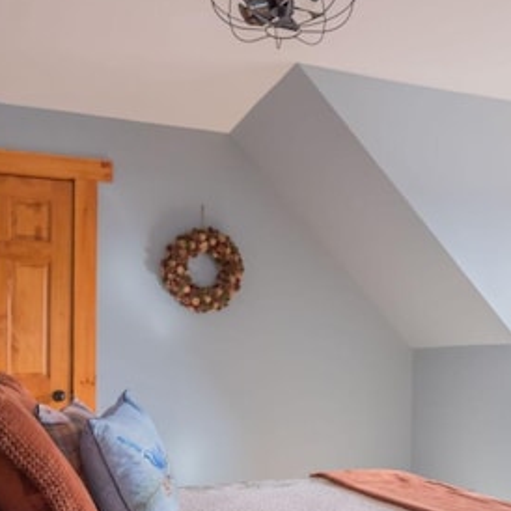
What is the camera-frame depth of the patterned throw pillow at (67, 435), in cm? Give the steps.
Edges: (36, 406), (83, 470)
Real size across the line of sight ≈ 19.8 cm
Size in the image = √((83 - 36)² + (470 - 406)²) = 79 px
Focal length ≈ 760 px
Depth = focal length × real size / size in the image = 760 × 19.8 / 79 = 190.5 cm
